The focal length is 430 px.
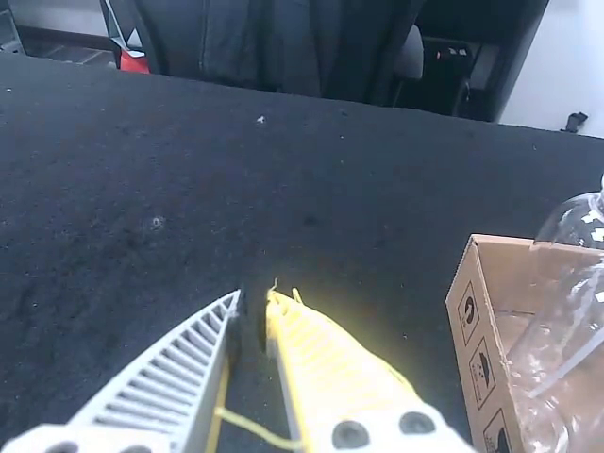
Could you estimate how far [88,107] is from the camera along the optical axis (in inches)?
14.69

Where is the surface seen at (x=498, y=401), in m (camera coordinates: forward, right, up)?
(0.167, 0.080, -0.070)

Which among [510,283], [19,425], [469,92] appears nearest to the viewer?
[19,425]

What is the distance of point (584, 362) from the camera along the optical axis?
21.4 cm

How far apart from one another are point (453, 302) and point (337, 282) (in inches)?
2.45

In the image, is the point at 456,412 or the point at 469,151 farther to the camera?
the point at 469,151

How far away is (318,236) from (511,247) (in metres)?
0.11

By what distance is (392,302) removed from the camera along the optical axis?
0.24 metres

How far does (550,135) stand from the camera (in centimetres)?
36.3

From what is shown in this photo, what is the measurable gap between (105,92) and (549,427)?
16.05 inches

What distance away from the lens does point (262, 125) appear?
0.36 meters

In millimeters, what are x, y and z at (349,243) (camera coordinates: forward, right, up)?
(267, 36, -14)

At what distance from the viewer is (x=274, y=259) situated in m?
0.26

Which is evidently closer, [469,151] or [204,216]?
[204,216]

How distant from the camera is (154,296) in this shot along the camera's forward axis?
0.23 m

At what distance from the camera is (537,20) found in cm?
106.8

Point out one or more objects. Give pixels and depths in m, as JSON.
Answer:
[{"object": "box", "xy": [480, 322], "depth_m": 0.192}]

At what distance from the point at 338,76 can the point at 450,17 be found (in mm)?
731
